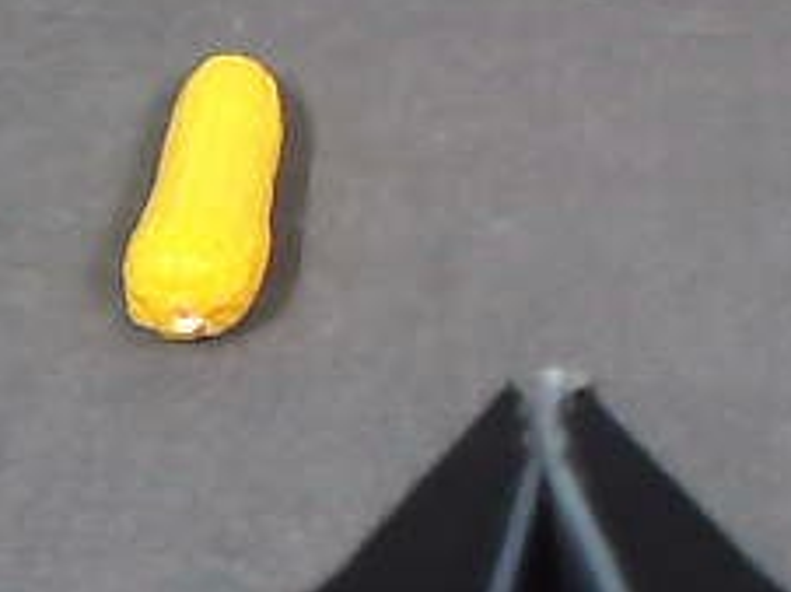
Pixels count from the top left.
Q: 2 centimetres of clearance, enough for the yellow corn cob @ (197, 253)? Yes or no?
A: No
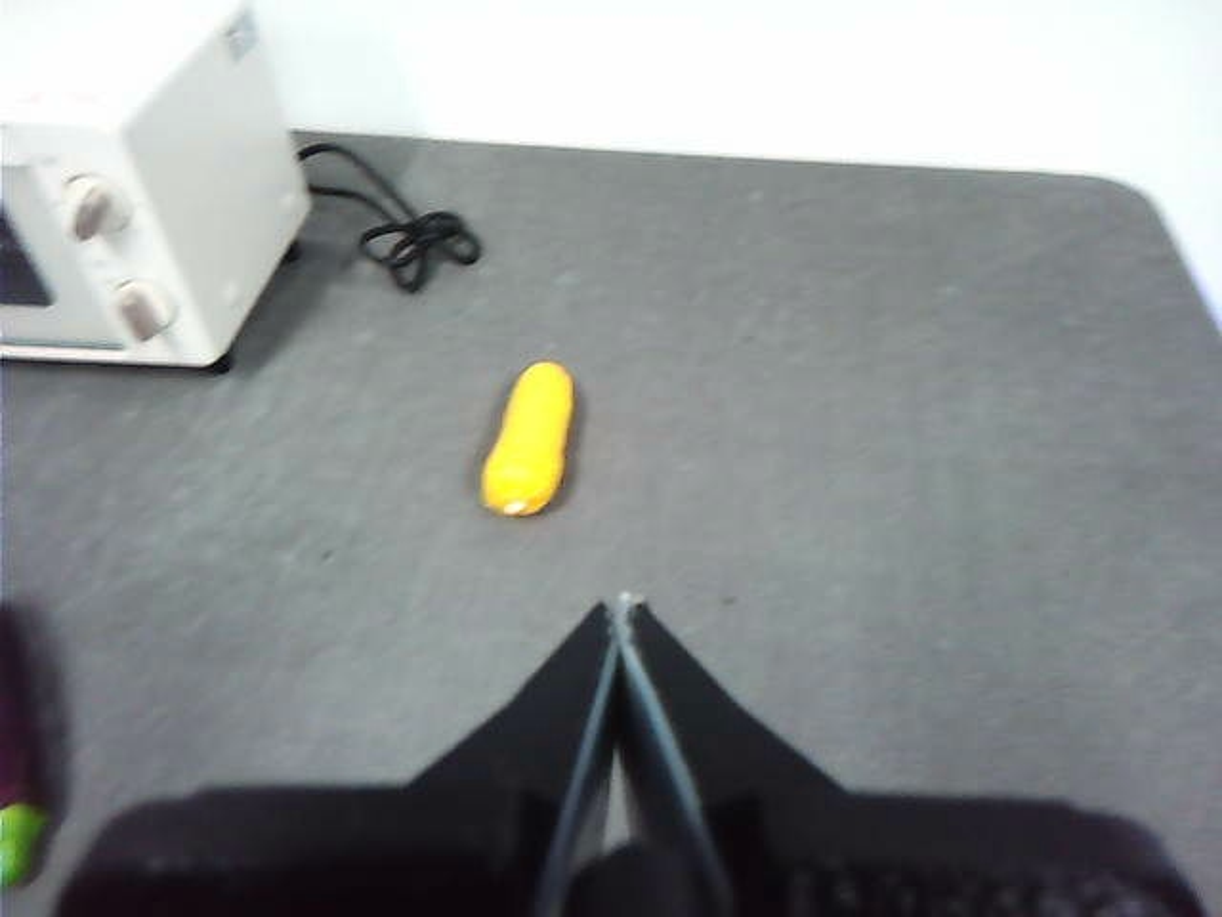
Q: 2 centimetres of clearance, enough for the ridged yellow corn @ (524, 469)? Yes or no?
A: No
